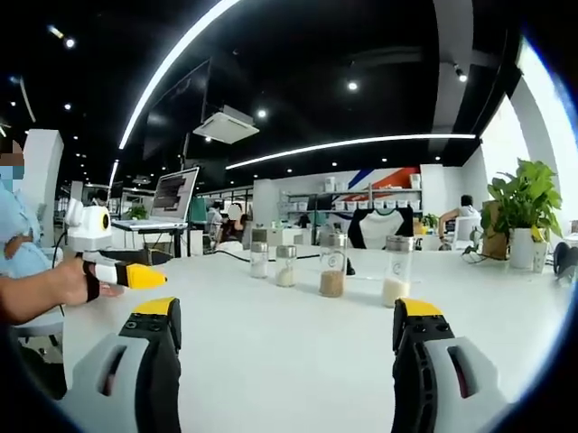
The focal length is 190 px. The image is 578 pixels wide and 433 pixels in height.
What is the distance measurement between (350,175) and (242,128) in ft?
11.626

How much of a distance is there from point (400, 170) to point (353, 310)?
5.369 metres

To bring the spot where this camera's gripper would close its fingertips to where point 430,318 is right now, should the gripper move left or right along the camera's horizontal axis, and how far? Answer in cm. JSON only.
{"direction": "right", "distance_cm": 6.3}

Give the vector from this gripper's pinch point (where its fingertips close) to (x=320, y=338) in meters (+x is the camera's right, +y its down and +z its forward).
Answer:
(0.029, 0.095, 0.067)

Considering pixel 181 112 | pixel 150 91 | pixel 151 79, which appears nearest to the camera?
pixel 181 112

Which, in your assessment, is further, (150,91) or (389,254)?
(150,91)

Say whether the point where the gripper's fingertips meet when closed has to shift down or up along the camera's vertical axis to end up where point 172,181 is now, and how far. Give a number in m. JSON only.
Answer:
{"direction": "up", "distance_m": 0.221}

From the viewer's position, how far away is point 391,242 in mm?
276

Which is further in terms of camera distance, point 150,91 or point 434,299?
point 150,91

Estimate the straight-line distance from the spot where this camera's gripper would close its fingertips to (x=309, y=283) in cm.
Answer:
31.9

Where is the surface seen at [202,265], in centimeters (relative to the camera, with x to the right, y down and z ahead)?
(-26.5, 15.7, 54.6)

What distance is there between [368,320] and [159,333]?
263 mm

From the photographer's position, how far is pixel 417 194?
404.2 centimetres

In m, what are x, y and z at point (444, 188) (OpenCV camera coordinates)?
(4.030, -0.715, 3.587)

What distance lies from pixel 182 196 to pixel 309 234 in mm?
3925

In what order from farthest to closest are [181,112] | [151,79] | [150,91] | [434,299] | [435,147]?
[435,147] > [150,91] > [151,79] > [181,112] > [434,299]

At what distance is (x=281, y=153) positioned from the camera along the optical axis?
443.7cm

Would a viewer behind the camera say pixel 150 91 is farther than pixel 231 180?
No

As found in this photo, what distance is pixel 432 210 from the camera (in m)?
3.726

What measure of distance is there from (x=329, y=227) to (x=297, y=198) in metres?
1.489

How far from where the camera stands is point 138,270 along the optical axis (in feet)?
0.524

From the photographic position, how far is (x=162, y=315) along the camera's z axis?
7.8 cm

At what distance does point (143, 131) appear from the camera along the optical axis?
3.113 m

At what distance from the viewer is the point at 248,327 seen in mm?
218

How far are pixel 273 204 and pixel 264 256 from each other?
5.606 meters

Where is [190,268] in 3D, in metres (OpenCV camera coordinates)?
(-0.284, 0.154, 0.494)

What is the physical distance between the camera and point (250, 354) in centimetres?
15.9
